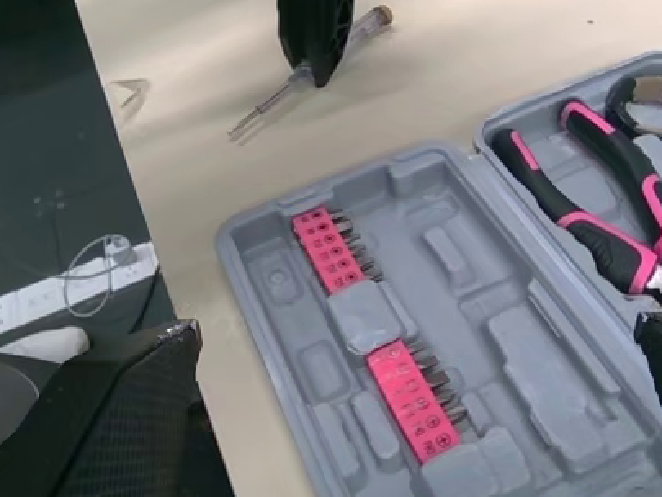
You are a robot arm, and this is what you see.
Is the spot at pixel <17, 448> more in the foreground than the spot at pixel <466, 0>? Yes.
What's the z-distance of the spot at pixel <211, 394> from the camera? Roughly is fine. I'd estimate 26 centimeters.
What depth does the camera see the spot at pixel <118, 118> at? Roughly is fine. Roughly 37 centimeters from the viewpoint.
